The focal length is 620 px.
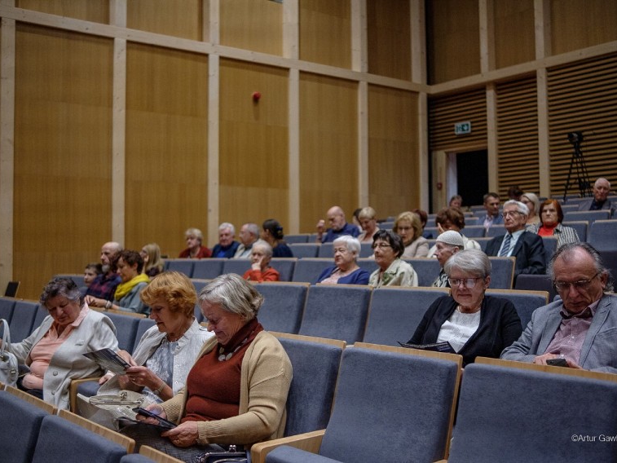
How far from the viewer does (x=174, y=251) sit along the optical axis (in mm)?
6888

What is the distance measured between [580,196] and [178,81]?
4.71 m

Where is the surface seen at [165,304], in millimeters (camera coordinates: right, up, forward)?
(-478, -243, 2073)

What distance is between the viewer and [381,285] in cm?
301

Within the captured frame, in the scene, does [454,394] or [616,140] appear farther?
[616,140]

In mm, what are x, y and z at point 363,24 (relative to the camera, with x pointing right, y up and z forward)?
(736, 2783, 8334)

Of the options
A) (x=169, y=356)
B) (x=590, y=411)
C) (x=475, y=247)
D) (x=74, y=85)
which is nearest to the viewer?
(x=590, y=411)

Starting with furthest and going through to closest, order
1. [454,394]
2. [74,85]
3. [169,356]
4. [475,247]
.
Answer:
[74,85], [475,247], [169,356], [454,394]

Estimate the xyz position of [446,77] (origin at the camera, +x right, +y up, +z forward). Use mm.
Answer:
(2017, 2262, 9043)

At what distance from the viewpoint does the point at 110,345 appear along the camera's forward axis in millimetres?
2562

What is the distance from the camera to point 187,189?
700 cm

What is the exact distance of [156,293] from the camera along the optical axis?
6.78 feet

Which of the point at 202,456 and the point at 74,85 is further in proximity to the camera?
the point at 74,85

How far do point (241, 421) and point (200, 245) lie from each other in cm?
434

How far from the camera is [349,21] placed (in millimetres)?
8368

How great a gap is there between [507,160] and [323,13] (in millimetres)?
3135

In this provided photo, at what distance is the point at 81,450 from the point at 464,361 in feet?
4.08

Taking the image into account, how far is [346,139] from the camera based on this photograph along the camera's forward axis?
27.2 ft

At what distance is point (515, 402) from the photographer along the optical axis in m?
1.28

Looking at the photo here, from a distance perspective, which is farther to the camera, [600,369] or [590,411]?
[600,369]

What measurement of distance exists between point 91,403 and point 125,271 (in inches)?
77.9

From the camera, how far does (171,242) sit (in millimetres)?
6854

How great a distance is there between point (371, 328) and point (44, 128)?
4782 millimetres
